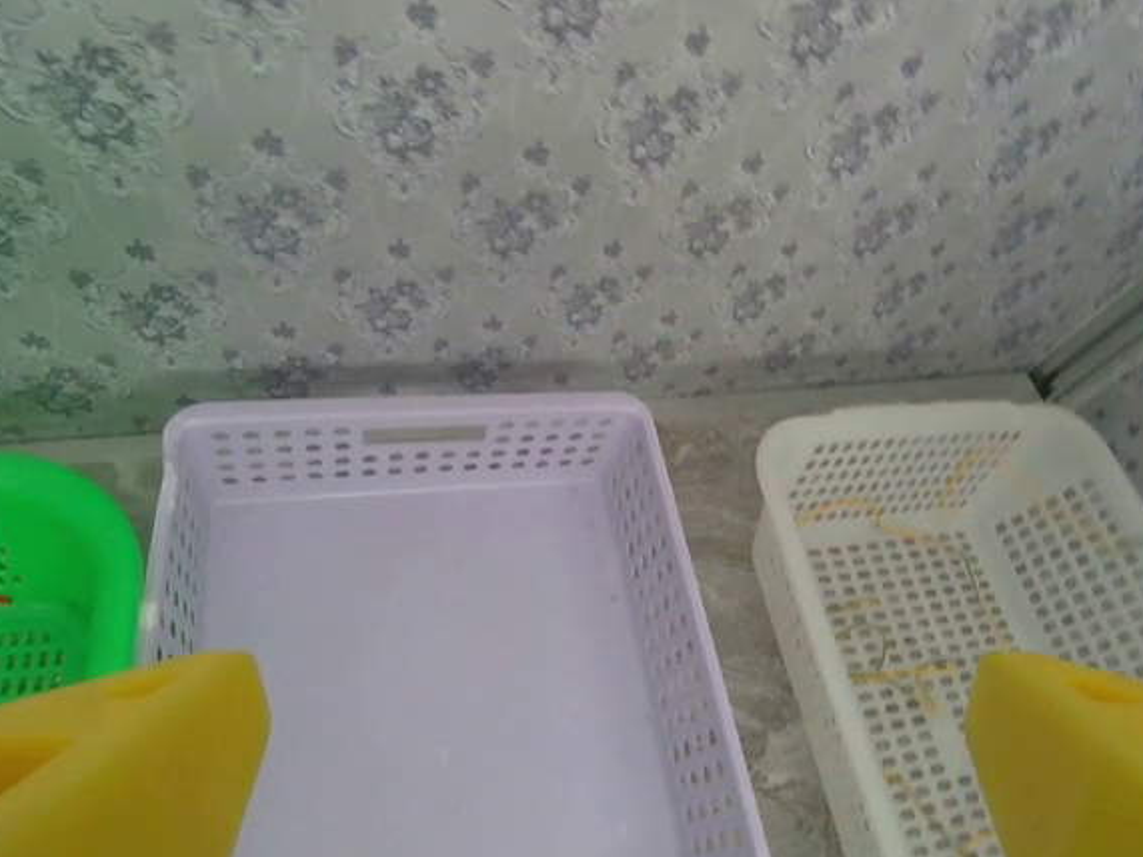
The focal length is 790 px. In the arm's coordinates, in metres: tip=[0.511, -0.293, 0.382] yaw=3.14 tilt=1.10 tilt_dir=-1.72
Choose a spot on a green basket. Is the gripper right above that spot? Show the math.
Green basket: pixel (49, 573)
Spot straight below the gripper: below the picture
Offset right in the picture ≈ -0.188 m
Offset up in the picture ≈ 0.125 m
Picture right, in the arm's axes = (cos(yaw), sin(yaw)) = (cos(3.14), sin(3.14)) = (-1.000, 0.002)
Picture up, in the arm's axes = (-sin(yaw), cos(yaw)) = (-0.002, -1.000)
Move = offset right · picture right + offset up · picture up = -0.188 · (-1.000, 0.002) + 0.125 · (-0.002, -1.000) = (0.188, -0.125) m
Target = tip + move = (0.511, -0.293) + (0.188, -0.125) = (0.699, -0.418) m
Distance to move = √(0.188² + (-0.125)²) = 0.226 m
Lined up (within 0.02 m)? 0.226 ≥ 0.02, so no
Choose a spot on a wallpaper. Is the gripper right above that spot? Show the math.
Wallpaper: pixel (277, 157)
Spot straight below the gripper: below the picture
Offset right in the picture ≈ -0.106 m
Offset up in the picture ≈ 0.252 m
Picture right, in the arm's axes = (cos(yaw), sin(yaw)) = (cos(3.14), sin(3.14)) = (-1.000, 0.002)
Picture up, in the arm's axes = (-sin(yaw), cos(yaw)) = (-0.002, -1.000)
Move = offset right · picture right + offset up · picture up = -0.106 · (-1.000, 0.002) + 0.252 · (-0.002, -1.000) = (0.105, -0.252) m
Target = tip + move = (0.511, -0.293) + (0.105, -0.252) = (0.616, -0.545) m
Distance to move = √(0.105² + (-0.252)²) = 0.273 m
Lined up (within 0.02 m)? 0.273 ≥ 0.02, so no
